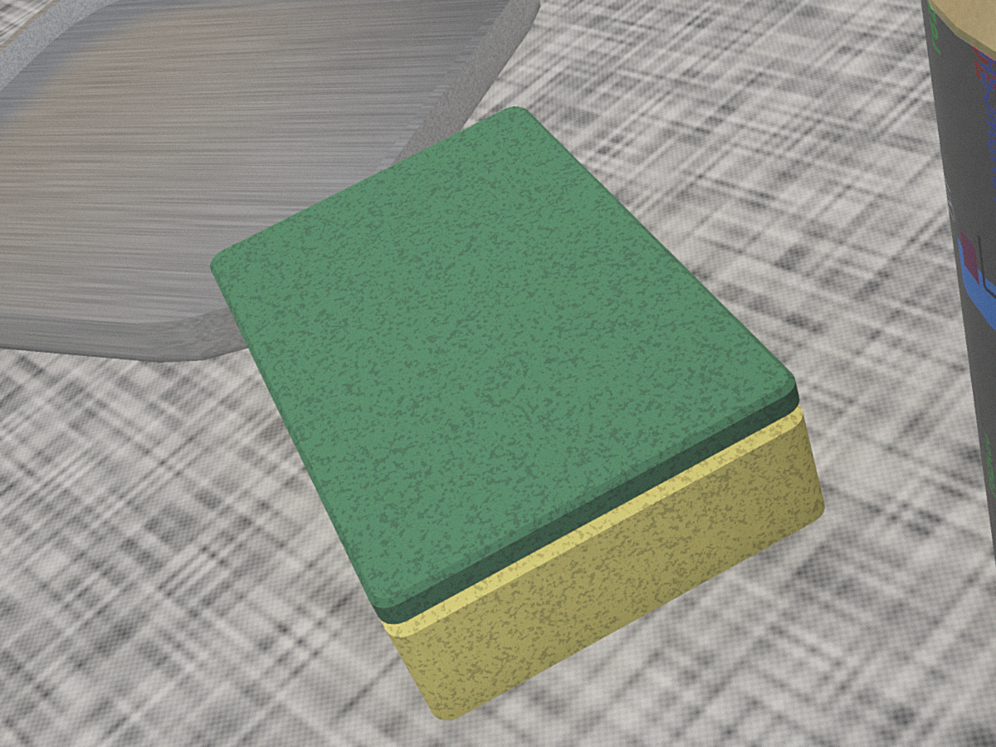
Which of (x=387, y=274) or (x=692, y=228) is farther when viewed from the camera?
(x=692, y=228)

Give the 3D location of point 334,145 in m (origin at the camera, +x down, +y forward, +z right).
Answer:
(-0.058, 0.380, -0.042)

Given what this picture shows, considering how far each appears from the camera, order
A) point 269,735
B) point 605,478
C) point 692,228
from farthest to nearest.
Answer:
point 692,228, point 269,735, point 605,478

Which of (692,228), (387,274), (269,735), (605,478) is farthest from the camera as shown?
(692,228)

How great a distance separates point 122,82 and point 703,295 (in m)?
0.258

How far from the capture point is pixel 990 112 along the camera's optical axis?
0.493 ft

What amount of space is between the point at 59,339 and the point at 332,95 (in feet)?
0.336

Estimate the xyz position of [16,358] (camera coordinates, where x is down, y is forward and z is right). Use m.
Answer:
(-0.004, 0.358, -0.116)

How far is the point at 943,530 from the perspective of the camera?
23.8 cm

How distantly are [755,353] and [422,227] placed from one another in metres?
0.081

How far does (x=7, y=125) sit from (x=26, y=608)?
0.207m

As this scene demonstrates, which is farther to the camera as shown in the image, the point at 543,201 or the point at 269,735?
the point at 543,201

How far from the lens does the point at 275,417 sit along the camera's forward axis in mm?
310

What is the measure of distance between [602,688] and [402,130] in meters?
0.184

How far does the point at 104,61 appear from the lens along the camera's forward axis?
46.2cm

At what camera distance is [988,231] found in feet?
0.536

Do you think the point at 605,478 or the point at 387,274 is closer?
the point at 605,478

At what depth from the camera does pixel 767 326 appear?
285mm

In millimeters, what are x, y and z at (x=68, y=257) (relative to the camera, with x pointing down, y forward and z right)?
(-29, 379, -109)

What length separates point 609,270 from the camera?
10.23 inches

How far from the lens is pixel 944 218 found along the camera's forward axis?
29.3 cm

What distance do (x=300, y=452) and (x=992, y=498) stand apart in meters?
0.111

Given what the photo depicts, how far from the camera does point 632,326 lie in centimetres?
24.7
